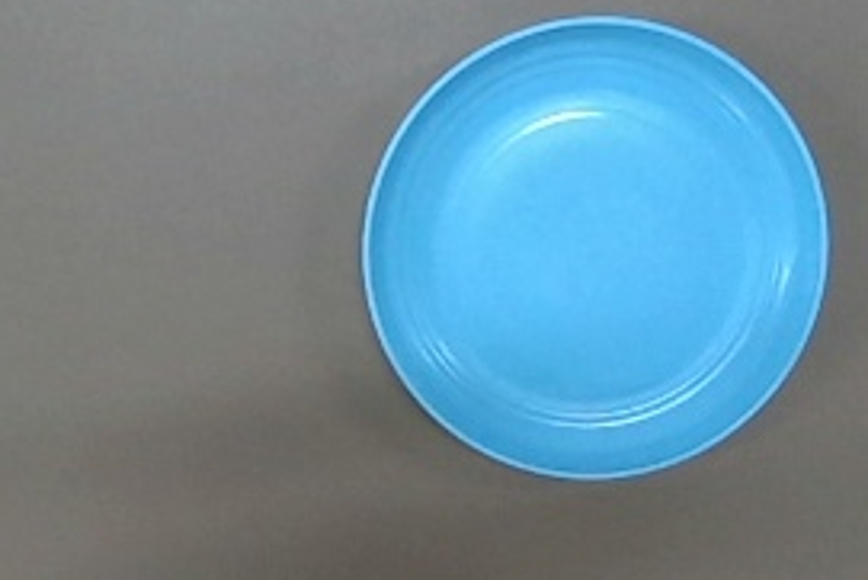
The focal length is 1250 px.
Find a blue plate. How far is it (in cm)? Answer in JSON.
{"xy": [594, 222], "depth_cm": 54.2}
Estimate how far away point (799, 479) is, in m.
0.566
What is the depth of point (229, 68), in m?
0.537
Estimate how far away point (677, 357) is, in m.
0.548
